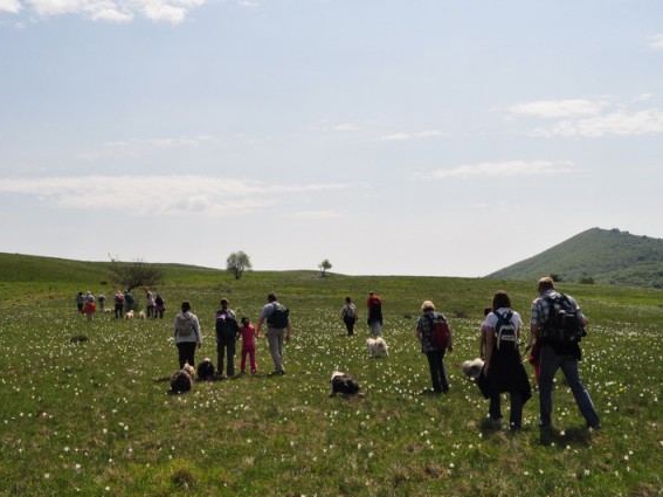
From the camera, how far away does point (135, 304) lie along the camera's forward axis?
51360 millimetres

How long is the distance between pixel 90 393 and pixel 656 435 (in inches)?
572

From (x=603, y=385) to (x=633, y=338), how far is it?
1378 centimetres

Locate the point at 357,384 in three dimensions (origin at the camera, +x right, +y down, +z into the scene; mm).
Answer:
(751, 3990, 15752)

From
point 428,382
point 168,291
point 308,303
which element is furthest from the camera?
point 168,291

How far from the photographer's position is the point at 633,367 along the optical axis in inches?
718

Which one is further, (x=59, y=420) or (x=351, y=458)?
(x=59, y=420)

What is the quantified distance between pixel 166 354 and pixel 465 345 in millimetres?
14264

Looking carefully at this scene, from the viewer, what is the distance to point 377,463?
9651mm

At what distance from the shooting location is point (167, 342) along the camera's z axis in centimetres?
2874

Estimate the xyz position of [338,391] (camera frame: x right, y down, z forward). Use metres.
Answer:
(0.20, 4.14, 15.51)

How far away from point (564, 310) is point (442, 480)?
4.32 m

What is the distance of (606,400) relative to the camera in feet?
45.9

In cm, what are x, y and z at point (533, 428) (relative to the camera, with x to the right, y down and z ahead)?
(427, 381, 1142)

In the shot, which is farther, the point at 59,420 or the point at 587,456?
the point at 59,420

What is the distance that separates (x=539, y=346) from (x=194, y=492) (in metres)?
7.45

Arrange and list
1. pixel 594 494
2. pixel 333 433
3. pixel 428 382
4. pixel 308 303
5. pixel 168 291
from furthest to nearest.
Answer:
pixel 168 291 > pixel 308 303 > pixel 428 382 > pixel 333 433 > pixel 594 494

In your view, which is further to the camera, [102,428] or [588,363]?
[588,363]

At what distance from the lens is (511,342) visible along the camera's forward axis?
11308 millimetres

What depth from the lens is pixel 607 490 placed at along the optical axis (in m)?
8.10

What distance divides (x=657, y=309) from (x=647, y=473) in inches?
2355

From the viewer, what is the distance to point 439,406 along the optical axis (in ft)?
45.2

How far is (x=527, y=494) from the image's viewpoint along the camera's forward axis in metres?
8.00
